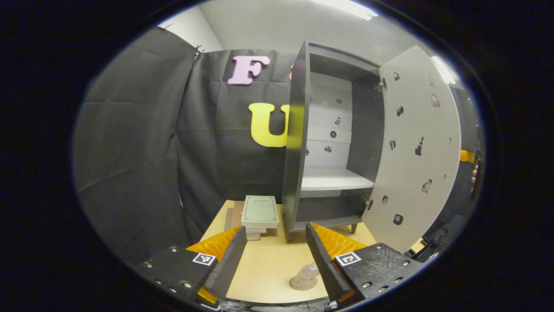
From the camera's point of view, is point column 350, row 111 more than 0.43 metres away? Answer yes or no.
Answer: Yes.
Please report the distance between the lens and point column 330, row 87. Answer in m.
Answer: Roughly 0.70 metres.
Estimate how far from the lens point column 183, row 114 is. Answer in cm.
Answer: Roughly 81 centimetres.
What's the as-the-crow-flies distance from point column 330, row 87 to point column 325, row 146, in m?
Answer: Roughly 0.42 metres.
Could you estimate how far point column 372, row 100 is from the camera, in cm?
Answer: Roughly 52 centimetres.
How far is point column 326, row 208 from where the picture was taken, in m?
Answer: Roughly 0.66 metres.
